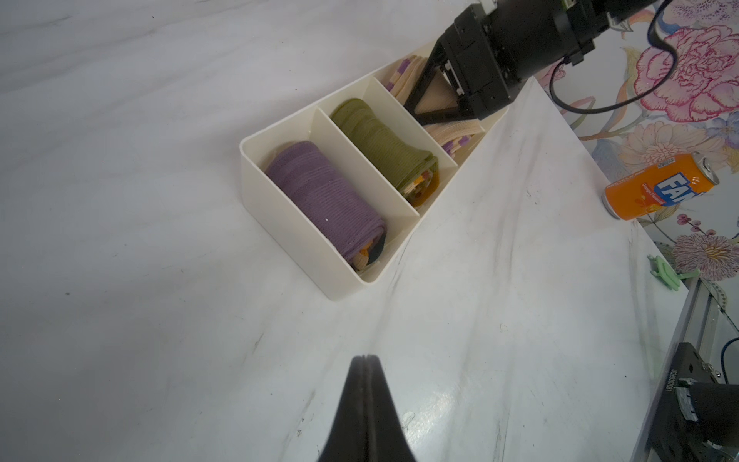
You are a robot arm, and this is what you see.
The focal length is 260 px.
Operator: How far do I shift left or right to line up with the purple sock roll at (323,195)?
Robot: left 28 millimetres
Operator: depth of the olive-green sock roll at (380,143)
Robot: 221 millimetres
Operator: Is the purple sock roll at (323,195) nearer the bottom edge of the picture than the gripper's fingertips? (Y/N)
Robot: N
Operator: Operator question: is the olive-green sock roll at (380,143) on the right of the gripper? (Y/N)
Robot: Y
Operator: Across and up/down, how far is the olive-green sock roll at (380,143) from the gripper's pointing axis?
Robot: right 15 millimetres / up 46 millimetres
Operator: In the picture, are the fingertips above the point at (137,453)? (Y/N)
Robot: Y
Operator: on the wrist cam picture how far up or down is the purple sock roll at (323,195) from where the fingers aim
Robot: up 22 millimetres
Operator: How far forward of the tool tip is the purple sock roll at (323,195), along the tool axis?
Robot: 112 millimetres
